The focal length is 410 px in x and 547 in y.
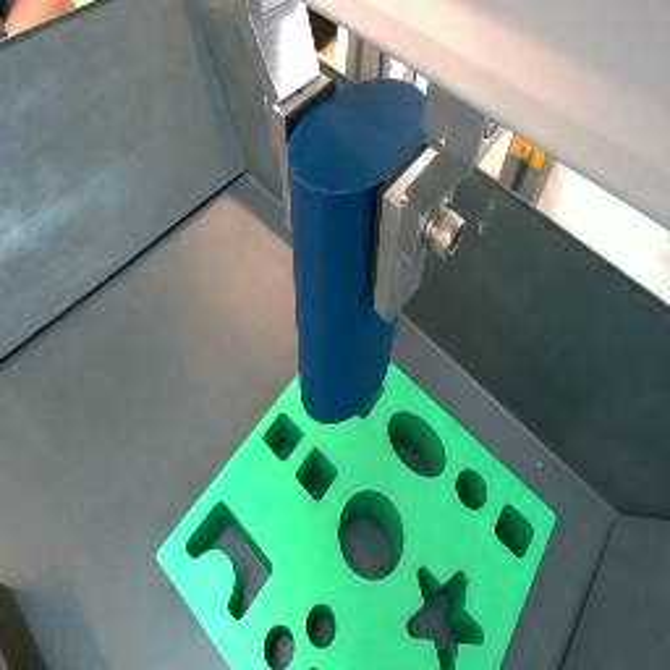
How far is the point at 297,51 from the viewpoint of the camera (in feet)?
0.413

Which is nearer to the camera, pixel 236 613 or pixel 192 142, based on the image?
pixel 236 613

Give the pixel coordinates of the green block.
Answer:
[236, 564]

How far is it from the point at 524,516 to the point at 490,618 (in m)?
0.072

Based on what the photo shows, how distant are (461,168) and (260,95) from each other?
1.459ft

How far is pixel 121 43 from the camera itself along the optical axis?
44.4 centimetres

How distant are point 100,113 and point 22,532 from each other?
1.070 ft

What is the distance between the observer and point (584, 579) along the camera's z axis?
36.6cm

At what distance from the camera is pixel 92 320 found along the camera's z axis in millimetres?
463

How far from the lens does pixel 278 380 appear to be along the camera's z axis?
0.440 metres

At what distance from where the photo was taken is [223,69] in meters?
0.515

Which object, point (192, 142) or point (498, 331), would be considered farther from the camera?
point (192, 142)

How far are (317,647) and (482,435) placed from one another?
22.5 cm

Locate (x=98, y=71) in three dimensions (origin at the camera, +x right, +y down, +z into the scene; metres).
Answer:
(-0.246, -0.212, 0.434)

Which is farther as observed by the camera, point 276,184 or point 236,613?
point 276,184

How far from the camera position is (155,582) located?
34.8 cm

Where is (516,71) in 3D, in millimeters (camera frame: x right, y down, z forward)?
(32, -33, 67)

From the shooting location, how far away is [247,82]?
1.631 ft
